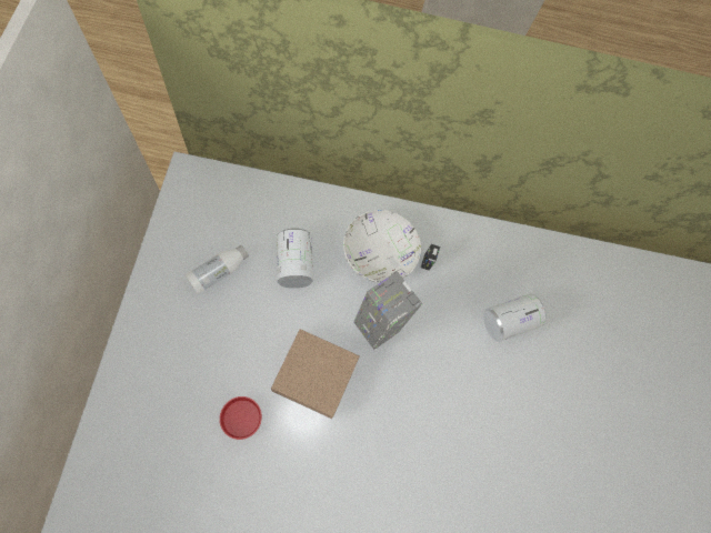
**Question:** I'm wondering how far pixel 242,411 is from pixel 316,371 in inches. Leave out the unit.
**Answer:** 6.4

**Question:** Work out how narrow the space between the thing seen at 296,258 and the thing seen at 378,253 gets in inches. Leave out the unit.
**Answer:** 2.6

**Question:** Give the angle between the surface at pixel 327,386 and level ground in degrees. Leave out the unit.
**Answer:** 0

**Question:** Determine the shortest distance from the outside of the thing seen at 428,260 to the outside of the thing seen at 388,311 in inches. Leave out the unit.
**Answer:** 5.1

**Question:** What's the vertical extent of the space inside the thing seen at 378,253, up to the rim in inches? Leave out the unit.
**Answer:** 1.8

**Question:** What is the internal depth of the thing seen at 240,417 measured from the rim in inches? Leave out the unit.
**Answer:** 0.8

